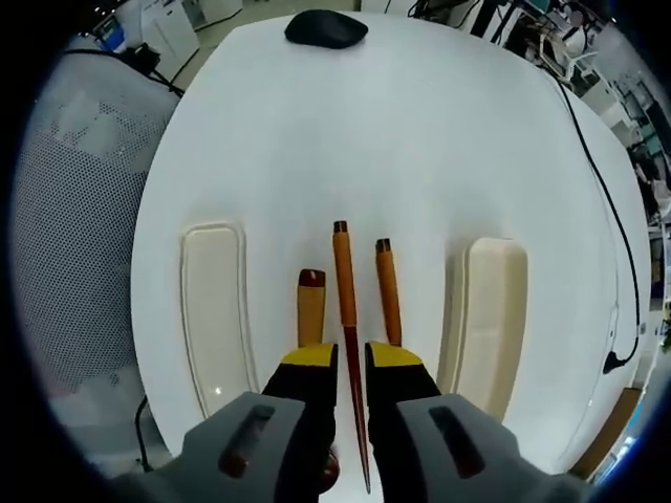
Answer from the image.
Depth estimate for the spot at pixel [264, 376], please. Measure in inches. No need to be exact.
~5 inches
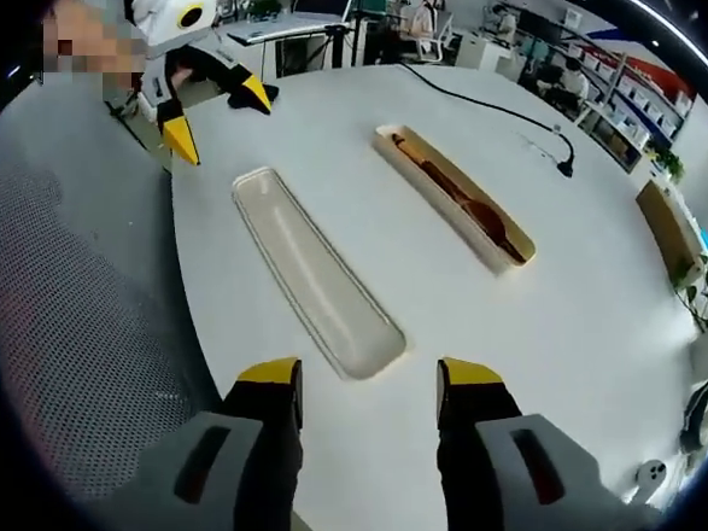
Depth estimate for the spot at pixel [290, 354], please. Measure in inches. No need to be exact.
~7 inches
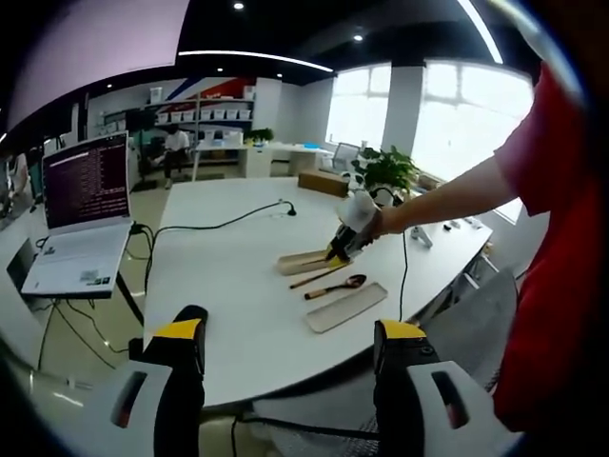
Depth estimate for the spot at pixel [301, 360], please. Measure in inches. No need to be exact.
~12 inches
